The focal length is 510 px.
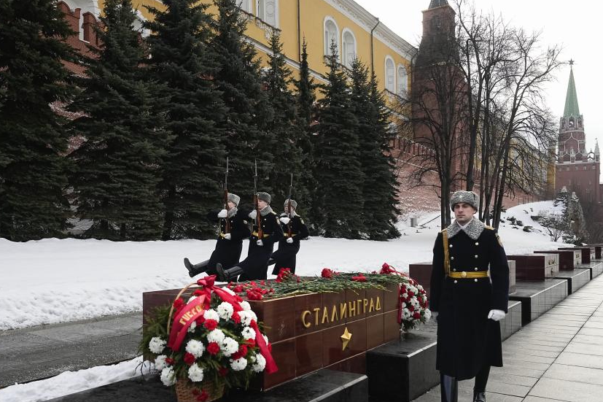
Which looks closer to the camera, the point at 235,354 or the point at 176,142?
the point at 235,354

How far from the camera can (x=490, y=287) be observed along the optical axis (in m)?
3.80

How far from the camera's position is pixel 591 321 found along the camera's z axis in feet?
25.7

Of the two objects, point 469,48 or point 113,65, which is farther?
point 469,48

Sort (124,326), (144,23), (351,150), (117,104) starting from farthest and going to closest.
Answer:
(351,150) → (144,23) → (117,104) → (124,326)

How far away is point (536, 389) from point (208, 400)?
2992 millimetres

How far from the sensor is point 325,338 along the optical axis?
153 inches

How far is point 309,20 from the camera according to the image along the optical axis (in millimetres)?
32653

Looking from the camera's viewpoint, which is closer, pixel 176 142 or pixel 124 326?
pixel 124 326

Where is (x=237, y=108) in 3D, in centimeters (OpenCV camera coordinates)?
(-237, -342, 1894)

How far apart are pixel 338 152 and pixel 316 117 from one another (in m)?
2.34

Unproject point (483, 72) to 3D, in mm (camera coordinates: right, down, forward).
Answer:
(9235, -6498, 25864)

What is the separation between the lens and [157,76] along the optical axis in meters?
16.8

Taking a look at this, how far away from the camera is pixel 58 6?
13476 millimetres

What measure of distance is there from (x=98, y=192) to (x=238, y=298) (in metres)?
12.1

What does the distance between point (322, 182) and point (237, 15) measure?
29.4 ft

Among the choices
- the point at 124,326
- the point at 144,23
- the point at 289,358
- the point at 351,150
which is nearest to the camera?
the point at 289,358

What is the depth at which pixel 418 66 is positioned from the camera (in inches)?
1064

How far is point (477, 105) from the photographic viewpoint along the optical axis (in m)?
25.5

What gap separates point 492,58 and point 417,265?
1970 centimetres

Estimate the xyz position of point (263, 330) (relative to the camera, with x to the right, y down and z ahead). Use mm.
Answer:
(-242, 824, 3256)

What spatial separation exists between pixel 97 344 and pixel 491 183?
2595cm

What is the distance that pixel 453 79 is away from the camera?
2670 centimetres
